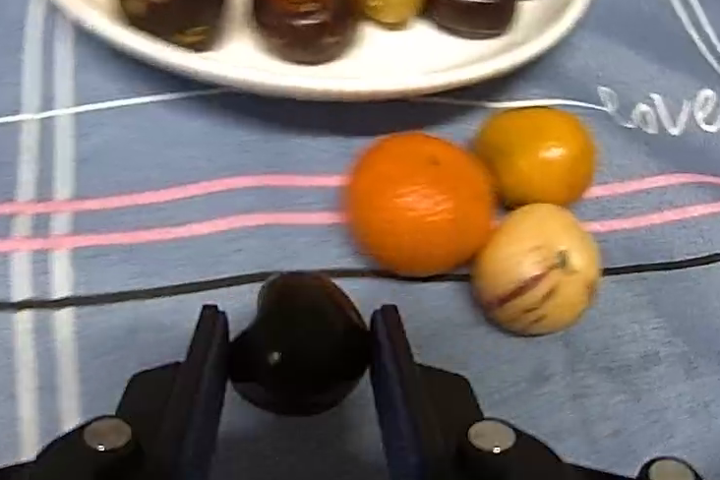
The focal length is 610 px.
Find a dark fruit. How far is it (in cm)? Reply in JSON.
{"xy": [296, 342], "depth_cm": 11.4}
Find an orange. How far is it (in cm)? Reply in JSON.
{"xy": [418, 205], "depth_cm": 16.6}
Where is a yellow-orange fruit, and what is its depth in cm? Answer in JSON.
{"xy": [535, 156], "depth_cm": 18.1}
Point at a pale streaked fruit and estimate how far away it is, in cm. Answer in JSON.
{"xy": [535, 281], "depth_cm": 16.3}
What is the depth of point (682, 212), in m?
0.202
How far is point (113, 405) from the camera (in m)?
0.159
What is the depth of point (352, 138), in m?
0.213
